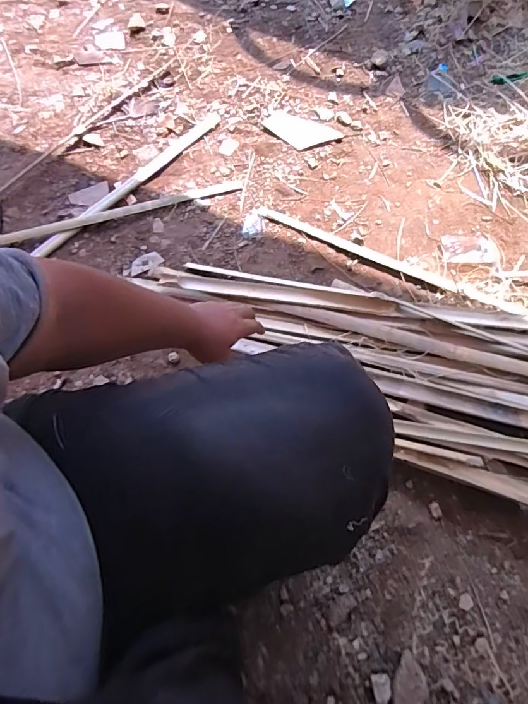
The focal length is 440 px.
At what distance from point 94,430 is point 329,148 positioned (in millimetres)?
854

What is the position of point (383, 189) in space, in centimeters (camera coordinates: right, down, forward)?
(27.7, -37.9, 94.3)

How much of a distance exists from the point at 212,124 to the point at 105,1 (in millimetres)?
654

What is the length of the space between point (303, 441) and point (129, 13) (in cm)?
144.1

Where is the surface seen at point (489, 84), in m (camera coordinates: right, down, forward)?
(0.605, -0.713, 1.005)

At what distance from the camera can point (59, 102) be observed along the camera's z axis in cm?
107.4

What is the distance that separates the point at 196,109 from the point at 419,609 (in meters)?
1.11

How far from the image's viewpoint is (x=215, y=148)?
100.3cm

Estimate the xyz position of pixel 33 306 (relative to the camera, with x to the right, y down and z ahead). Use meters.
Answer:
(-0.170, -0.040, 0.358)

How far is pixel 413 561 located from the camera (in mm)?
725

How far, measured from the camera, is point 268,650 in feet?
2.34

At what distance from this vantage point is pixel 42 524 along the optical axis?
0.33 meters

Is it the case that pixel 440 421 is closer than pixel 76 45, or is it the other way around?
pixel 440 421

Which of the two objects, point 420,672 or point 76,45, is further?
point 76,45

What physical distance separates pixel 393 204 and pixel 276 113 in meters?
0.39

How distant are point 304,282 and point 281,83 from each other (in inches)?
24.23

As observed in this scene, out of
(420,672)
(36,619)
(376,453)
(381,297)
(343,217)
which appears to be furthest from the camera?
(343,217)

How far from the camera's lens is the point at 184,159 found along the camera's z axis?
99.2cm

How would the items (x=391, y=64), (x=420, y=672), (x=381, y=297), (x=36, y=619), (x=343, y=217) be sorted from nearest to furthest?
(x=36, y=619), (x=420, y=672), (x=381, y=297), (x=343, y=217), (x=391, y=64)

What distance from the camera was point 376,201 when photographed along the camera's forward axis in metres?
0.93

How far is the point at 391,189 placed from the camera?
3.091ft

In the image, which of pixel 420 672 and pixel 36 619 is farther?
pixel 420 672

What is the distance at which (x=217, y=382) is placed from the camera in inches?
15.71
